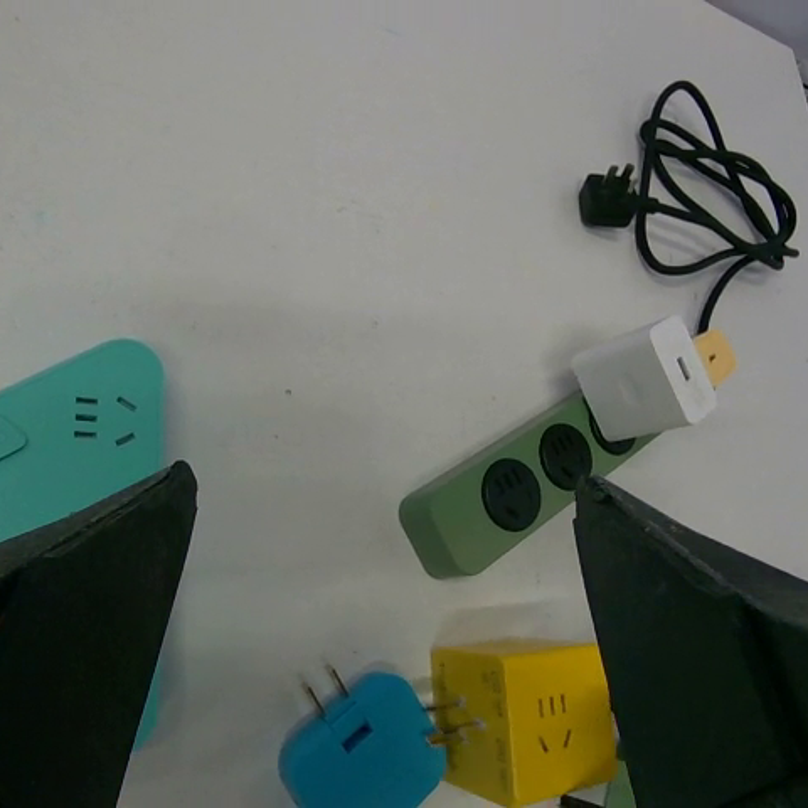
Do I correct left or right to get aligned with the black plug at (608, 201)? right
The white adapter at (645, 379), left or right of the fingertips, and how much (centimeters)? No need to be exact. right 12
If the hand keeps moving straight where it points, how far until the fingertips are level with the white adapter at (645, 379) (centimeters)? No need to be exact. 15
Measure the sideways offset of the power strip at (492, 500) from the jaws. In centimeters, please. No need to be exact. right 5
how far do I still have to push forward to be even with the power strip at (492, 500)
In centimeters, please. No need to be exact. 9
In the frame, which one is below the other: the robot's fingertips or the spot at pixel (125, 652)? the spot at pixel (125, 652)
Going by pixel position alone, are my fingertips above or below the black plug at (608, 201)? below
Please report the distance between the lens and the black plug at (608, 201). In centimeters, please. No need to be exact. 44
